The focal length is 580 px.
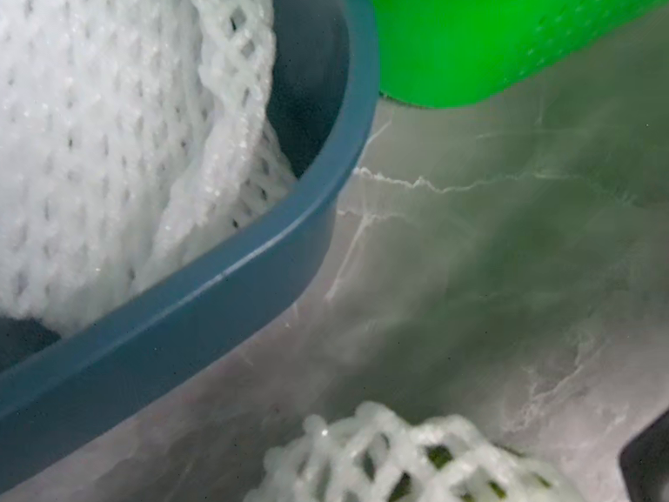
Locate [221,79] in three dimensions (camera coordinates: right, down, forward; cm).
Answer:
(-2.3, -3.4, 14.2)

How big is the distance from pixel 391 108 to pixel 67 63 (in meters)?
0.089

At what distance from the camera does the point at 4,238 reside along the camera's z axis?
15.3 cm

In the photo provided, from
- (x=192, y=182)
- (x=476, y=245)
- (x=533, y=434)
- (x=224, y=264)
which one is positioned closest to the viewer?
(x=224, y=264)

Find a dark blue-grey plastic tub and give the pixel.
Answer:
(229, 307)

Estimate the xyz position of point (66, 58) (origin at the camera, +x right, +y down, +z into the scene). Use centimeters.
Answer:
(-6.3, -4.2, 16.8)

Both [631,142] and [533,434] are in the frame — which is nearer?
[533,434]

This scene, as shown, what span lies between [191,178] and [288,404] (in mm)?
62

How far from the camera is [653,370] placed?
0.526 ft

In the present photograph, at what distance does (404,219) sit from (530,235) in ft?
0.132

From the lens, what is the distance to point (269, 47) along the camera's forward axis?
0.148 meters

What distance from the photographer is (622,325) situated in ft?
0.547

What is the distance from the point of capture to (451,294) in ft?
0.566

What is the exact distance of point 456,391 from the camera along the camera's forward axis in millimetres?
160

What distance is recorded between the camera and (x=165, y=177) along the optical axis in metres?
0.159

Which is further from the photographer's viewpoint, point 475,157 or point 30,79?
point 475,157

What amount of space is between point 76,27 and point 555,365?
0.495ft

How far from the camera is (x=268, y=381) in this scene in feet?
0.537
